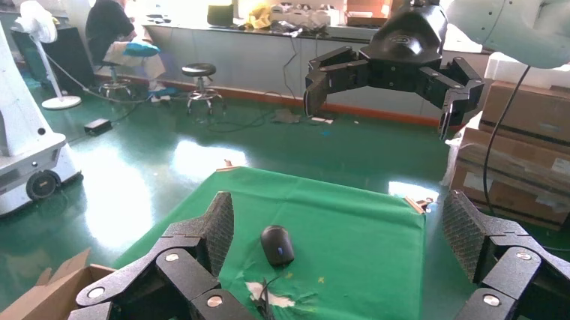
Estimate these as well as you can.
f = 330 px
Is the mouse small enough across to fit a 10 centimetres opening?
yes
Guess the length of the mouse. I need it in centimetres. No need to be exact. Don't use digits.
eight centimetres
